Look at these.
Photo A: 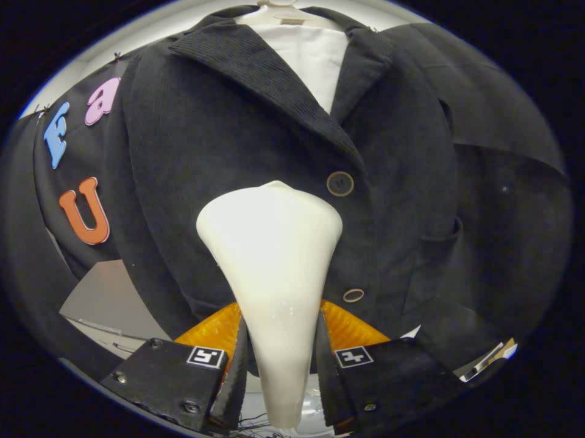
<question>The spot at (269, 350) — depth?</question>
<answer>Maybe 8.4 cm.</answer>
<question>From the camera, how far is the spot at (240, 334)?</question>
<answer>Depth: 8.1 cm.</answer>
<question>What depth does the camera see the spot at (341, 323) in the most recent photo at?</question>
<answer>That's 9.3 cm.</answer>
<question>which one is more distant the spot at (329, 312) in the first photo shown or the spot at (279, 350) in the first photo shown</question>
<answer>the spot at (329, 312) in the first photo shown</answer>
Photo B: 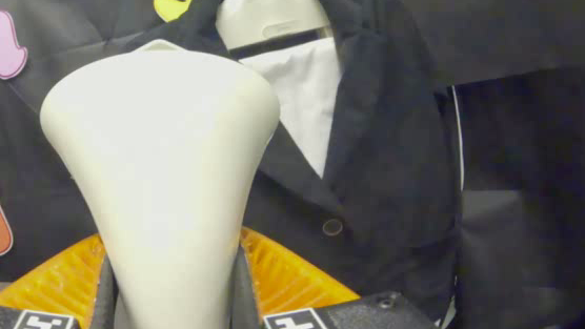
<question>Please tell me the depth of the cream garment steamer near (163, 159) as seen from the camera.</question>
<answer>Looks like 10.3 cm.</answer>
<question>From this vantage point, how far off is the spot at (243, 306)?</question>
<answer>About 9.3 cm.</answer>
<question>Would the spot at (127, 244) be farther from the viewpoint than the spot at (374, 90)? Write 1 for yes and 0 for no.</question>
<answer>0</answer>
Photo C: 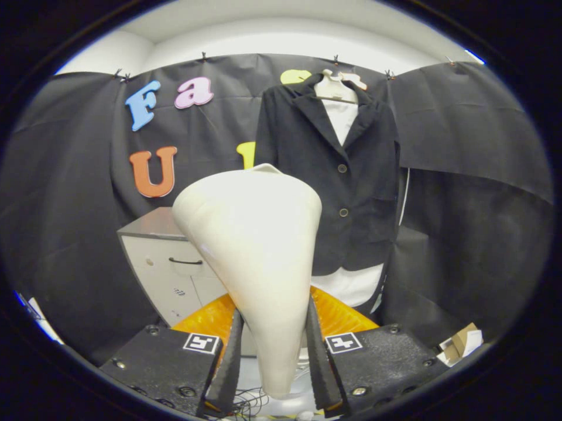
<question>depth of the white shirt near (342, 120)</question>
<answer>I'd say 35.7 cm.</answer>
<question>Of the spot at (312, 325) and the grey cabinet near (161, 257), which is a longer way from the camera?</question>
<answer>It would be the grey cabinet near (161, 257).</answer>
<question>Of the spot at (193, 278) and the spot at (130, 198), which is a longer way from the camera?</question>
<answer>The spot at (130, 198), I'd say.</answer>
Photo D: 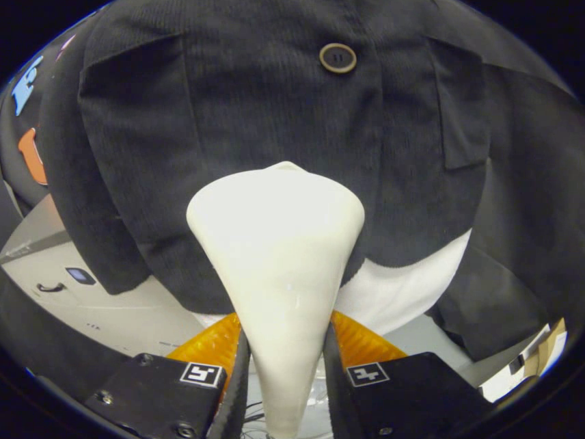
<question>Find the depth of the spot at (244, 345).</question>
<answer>Estimated at 9.4 cm.</answer>
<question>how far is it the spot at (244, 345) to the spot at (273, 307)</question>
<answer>~3.0 cm</answer>
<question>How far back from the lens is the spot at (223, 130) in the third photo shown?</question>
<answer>Approximately 65.5 cm.</answer>
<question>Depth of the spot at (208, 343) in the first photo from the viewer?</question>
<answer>Roughly 6.9 cm from the viewpoint.</answer>
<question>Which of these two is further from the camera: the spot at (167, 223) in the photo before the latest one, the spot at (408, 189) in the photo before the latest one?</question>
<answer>The spot at (408, 189) in the photo before the latest one lies farther out.</answer>
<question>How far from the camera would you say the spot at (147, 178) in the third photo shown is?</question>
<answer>It's 67.2 cm away.</answer>
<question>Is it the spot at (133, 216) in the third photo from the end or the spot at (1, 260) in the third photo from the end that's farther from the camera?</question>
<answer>The spot at (1, 260) in the third photo from the end is further away.</answer>
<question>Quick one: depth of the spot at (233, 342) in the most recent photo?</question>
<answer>About 9.2 cm from the camera.</answer>
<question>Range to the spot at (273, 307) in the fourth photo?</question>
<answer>The spot at (273, 307) in the fourth photo sits about 10.0 cm away.</answer>
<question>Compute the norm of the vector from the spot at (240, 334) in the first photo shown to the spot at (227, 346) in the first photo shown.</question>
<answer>Estimated: 1.3 cm.</answer>
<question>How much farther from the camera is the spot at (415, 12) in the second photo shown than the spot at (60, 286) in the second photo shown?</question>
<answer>The spot at (415, 12) in the second photo shown is farther by 71.6 cm.</answer>
